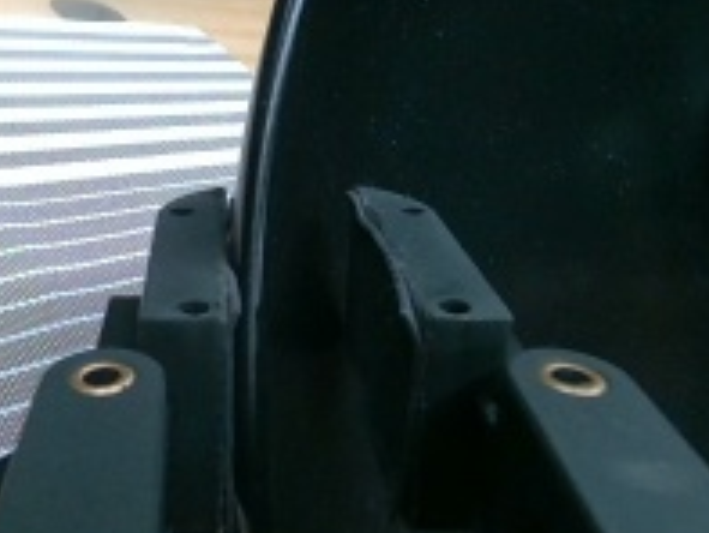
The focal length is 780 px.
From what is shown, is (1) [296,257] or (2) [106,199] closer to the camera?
(1) [296,257]

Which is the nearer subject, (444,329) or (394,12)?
(444,329)

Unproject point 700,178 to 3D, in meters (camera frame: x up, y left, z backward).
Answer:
(0.023, -0.088, -0.219)

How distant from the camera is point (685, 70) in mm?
208

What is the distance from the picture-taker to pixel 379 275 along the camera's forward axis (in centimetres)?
9.1

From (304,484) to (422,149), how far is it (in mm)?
72

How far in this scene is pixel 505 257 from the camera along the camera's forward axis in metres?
0.17

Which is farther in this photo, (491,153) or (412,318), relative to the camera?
(491,153)

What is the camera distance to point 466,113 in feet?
0.53

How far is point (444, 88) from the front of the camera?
15.3 cm

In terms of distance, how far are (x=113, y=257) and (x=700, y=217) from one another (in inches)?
7.48

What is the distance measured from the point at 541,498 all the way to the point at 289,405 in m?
0.04

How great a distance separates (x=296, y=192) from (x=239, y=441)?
0.04m

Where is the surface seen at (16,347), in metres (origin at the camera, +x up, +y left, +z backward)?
(-0.026, 0.104, -0.230)

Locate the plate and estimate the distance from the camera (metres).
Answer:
(527, 52), 0.173 metres

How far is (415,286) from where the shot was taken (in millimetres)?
83

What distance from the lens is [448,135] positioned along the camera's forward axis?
156mm

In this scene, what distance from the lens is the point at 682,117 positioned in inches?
8.30
